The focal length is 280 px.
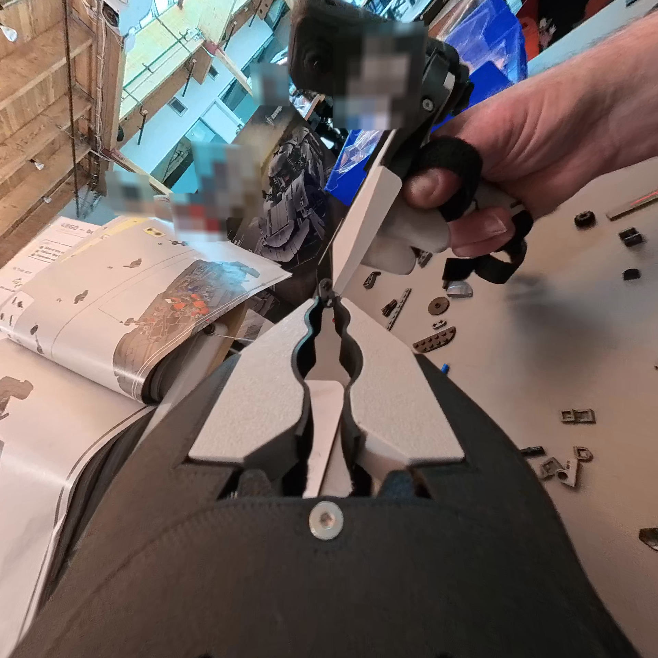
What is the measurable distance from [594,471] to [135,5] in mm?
5066

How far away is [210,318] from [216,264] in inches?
3.74

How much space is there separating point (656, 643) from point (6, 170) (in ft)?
21.820

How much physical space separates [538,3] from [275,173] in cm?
171.4

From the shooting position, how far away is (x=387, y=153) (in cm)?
13.4

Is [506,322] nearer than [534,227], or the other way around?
[506,322]

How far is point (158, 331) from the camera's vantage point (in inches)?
9.47

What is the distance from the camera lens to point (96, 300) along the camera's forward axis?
0.262 metres

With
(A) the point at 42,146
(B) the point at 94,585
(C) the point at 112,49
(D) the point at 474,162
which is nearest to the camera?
(B) the point at 94,585

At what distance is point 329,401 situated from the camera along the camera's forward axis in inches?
14.06

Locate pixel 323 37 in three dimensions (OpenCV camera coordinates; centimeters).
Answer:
(-0.3, -17.4, 16.5)

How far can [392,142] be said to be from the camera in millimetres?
134

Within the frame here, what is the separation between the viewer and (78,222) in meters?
0.366

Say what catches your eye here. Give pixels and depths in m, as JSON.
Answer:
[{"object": "table", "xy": [533, 356], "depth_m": 0.219}, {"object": "open instruction book", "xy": [124, 303], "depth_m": 0.261}]

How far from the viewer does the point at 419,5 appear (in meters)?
1.221

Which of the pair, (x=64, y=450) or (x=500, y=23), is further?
(x=500, y=23)

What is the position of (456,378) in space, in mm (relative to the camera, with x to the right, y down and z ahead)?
(118, 46, 255)

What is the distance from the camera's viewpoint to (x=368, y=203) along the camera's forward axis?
136 millimetres
